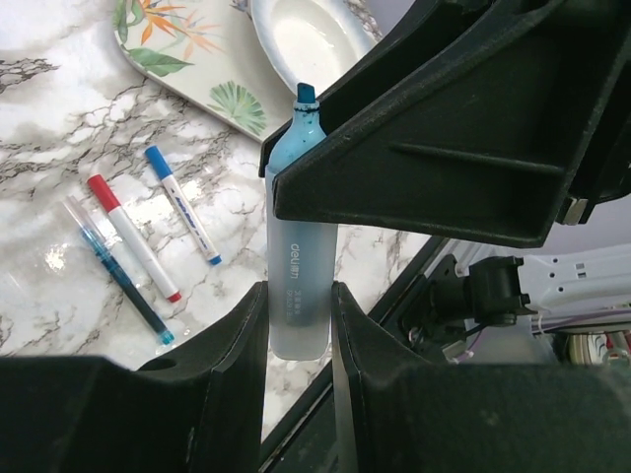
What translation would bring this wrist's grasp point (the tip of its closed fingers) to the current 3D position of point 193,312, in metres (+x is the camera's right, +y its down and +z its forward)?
(-0.106, 0.046, 0.199)

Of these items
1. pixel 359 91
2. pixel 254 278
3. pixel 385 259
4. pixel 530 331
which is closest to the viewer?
pixel 359 91

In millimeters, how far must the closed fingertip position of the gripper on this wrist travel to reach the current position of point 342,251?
347

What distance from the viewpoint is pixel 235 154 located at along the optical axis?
0.419 metres

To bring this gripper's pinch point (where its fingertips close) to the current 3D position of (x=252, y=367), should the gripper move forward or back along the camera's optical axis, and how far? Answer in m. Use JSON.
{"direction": "back", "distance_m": 0.050}

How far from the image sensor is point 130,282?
0.312m

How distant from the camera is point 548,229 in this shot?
0.363ft

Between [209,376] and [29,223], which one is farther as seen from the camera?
[29,223]

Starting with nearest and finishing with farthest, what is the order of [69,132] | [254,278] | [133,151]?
[69,132] → [133,151] → [254,278]

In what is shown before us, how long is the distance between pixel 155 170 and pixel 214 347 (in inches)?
12.26

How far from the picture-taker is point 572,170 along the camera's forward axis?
0.338 ft

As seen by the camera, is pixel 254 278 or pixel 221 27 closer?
pixel 254 278

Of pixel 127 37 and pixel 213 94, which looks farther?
pixel 213 94

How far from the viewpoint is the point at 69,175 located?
30.7 centimetres

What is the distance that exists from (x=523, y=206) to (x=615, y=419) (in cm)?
9.6

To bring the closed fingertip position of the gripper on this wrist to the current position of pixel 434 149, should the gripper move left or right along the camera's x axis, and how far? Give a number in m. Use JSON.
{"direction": "right", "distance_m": 0.038}

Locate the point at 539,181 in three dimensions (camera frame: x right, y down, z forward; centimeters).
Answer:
(6.4, -1.7, 11.0)

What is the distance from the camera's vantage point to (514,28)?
8.9 centimetres

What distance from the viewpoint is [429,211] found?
0.116 metres

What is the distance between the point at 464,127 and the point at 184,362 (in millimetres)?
91

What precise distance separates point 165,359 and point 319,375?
1.225ft

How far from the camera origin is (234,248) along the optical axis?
39.1 centimetres

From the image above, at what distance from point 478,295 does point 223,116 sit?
15.14 inches

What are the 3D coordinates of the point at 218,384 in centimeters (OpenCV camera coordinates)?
(-1.7, 2.5, 6.7)

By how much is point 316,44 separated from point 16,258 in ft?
1.423

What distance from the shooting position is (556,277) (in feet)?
1.458

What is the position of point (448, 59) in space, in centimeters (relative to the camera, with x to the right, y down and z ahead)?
(3.3, -4.6, 9.6)
